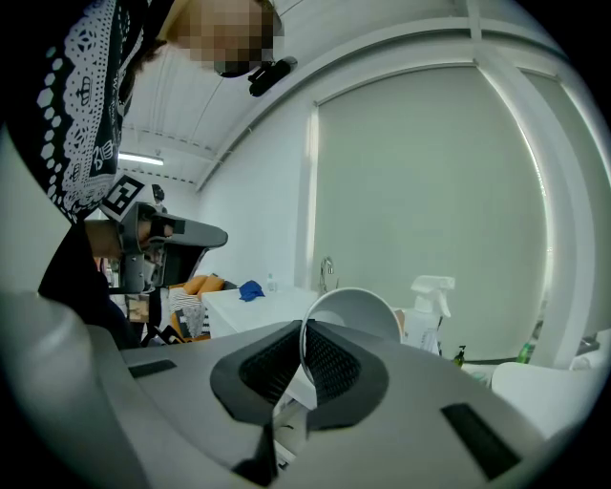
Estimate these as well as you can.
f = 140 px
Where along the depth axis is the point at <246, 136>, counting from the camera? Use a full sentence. The depth of the point at <246, 136> is 169.2 centimeters.
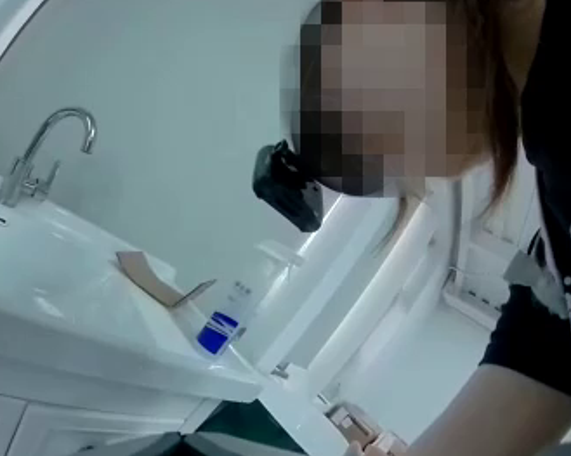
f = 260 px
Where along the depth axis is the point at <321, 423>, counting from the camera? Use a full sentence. The depth of the point at <321, 423> is 127.6 centimeters.
